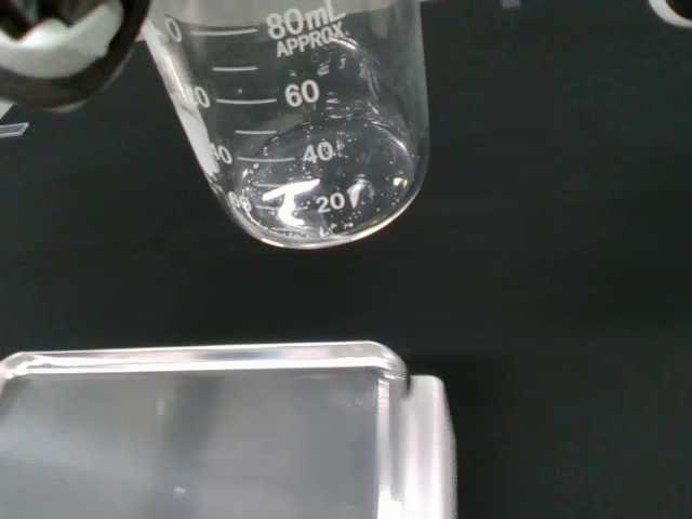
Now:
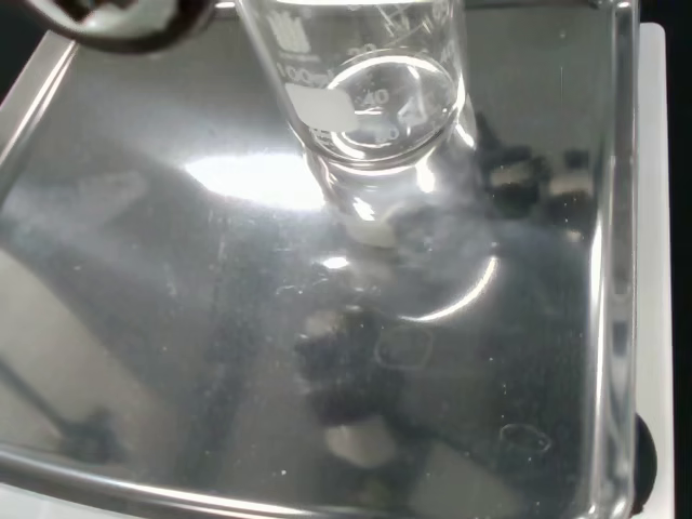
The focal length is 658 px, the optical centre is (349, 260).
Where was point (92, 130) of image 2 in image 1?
[7, 480]
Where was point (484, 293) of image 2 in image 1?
out of view
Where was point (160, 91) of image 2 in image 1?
[64, 444]
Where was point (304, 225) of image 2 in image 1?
out of view
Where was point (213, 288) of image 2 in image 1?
out of view
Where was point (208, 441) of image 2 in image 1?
out of view
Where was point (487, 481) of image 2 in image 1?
out of view
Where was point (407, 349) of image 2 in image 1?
out of view
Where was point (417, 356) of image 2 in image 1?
out of view
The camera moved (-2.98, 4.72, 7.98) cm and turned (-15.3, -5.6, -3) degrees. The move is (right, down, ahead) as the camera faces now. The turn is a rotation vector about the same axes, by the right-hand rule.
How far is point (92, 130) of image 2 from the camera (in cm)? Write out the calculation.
In image 1: (7, 480)
Lens distortion: small
With the camera's turn undone = (7, 480) rotated by (15.3, 5.6, 3) degrees = (93, 277)
Shift in y = 277 - 130 = 147 px
Pixels from centre = 277 - 260 = 17 px
Depth = (focal length * move down - pixels from centre * move ahead) / shift = (658 * 4.72 - 17 * 7.98) / 147 = (3105.76 - 135.66) / 147 = 2970.1 / 147 = 20.2 cm
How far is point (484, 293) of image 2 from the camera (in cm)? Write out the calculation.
In image 1: out of view, so can't triangulate
Estimated depth ~ 14.6 cm
